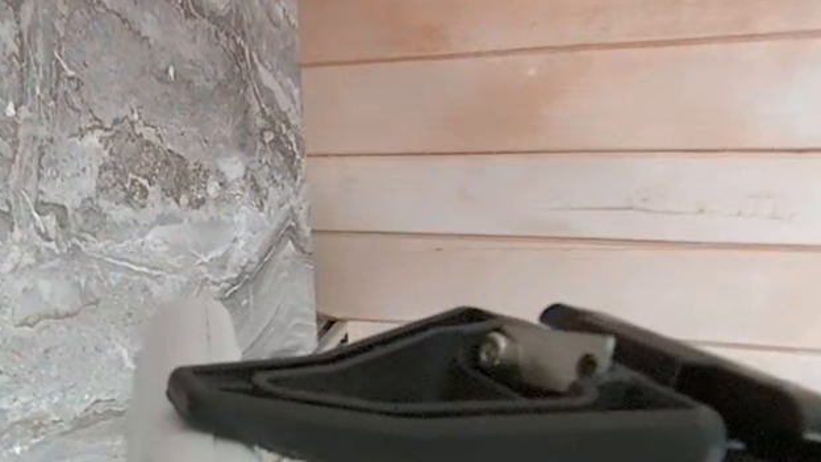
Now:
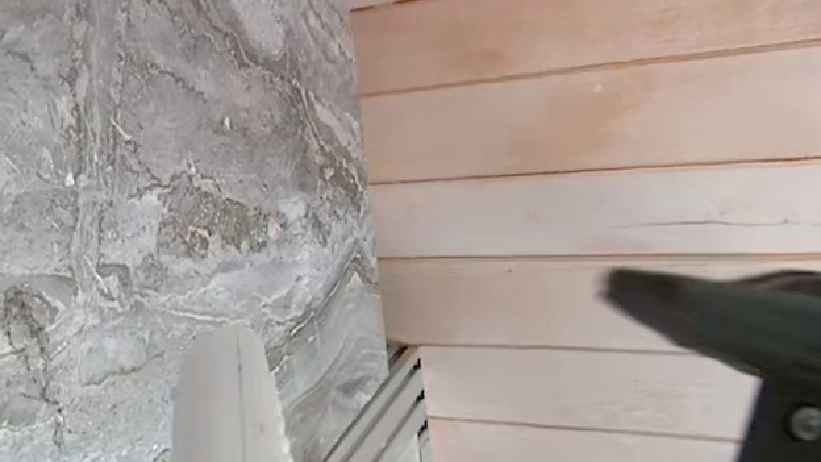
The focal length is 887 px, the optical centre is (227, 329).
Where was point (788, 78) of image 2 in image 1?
[711, 71]
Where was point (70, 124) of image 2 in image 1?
[12, 51]
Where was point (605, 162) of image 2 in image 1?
[536, 145]
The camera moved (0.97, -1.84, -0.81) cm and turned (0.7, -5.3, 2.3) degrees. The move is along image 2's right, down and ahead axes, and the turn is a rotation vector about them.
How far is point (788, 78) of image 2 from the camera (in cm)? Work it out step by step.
Same point in image 1: (711, 71)
Lens distortion: small, but non-square pixels can throw off triangulation
Depth by eye ≈ 60.1 cm
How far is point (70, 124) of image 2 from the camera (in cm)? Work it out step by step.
Same point in image 1: (12, 51)
Lens distortion: small, but non-square pixels can throw off triangulation
Depth by eye ≈ 40.2 cm
